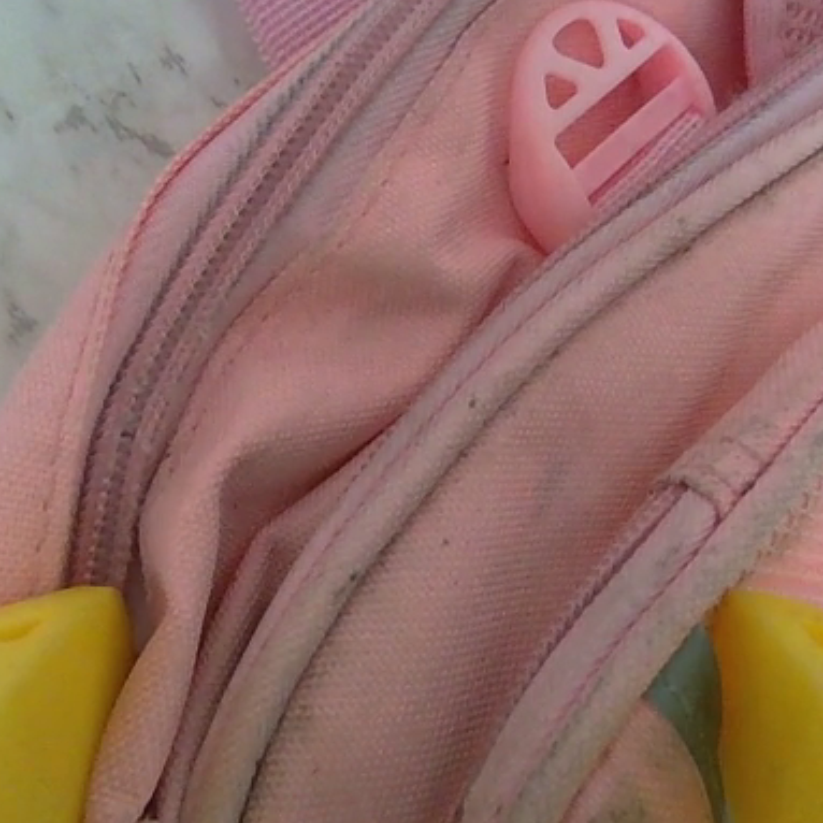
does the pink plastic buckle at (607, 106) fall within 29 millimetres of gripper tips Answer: no
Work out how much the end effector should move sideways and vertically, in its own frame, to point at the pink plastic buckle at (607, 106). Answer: 23 millimetres right and 50 millimetres up
